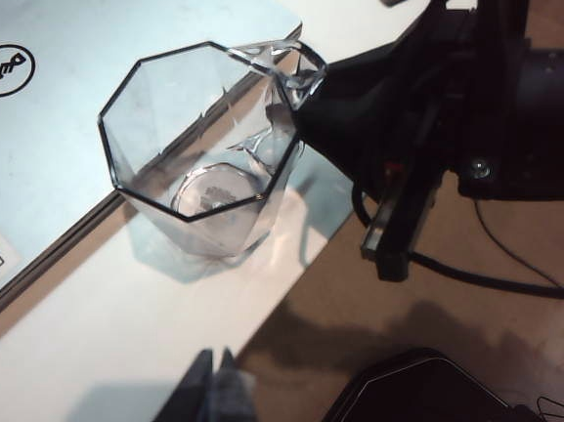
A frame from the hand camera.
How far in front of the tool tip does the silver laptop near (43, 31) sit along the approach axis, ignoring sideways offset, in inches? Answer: 9.5
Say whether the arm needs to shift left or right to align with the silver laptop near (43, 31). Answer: left
